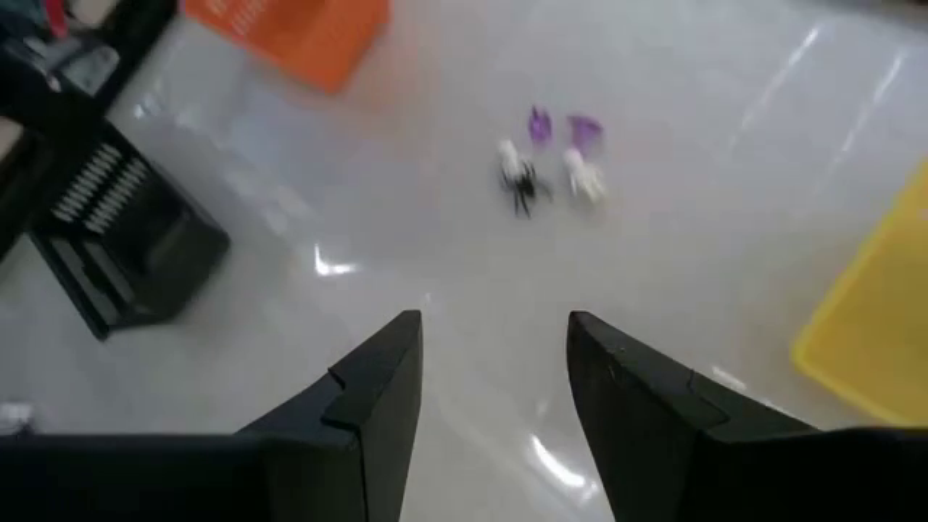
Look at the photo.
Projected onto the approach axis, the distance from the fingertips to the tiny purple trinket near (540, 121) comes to 23 cm.
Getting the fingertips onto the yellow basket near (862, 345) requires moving 18 cm right, 6 cm down and 10 cm forward.
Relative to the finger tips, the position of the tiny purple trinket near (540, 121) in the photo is higher.
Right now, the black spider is 20 cm from the gripper tips.
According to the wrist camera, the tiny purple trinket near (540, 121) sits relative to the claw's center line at 3 cm up.
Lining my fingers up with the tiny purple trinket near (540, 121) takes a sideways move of 4 cm right.
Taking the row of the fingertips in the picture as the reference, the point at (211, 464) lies below it.
